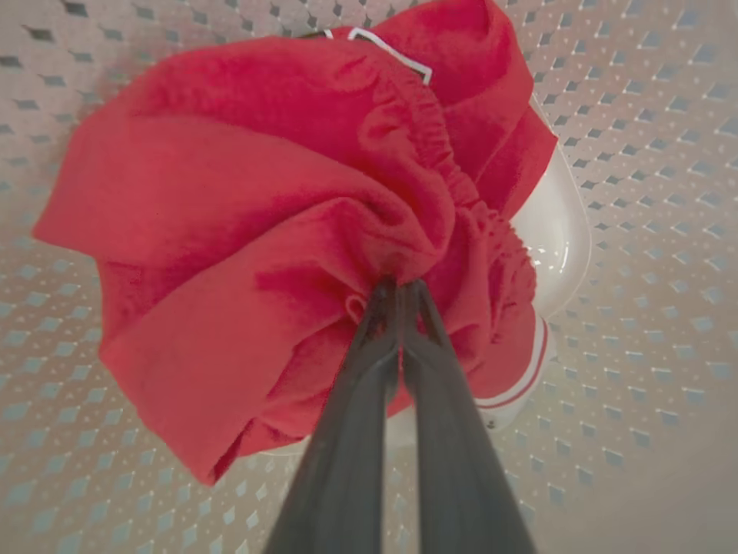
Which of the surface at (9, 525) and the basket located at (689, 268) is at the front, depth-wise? The surface at (9, 525).
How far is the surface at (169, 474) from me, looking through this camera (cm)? Approx. 18.4 cm.
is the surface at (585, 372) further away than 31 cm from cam Nope.
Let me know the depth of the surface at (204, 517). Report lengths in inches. Approx. 7.2 in.
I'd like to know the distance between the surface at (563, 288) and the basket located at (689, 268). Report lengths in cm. Approx. 7.3 cm.
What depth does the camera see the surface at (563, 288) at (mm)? Approx. 229 mm.
